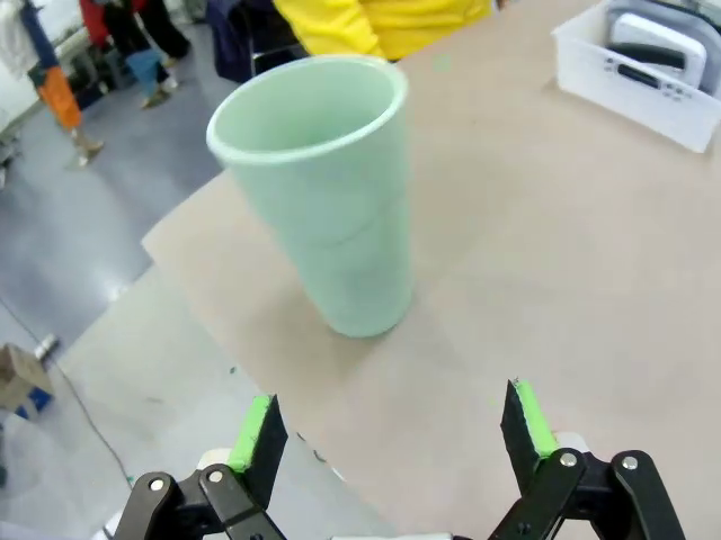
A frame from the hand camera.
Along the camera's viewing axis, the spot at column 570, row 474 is 8.5 centimetres out.
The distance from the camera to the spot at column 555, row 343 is 24.3 centimetres.
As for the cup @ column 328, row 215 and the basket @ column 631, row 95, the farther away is the basket.
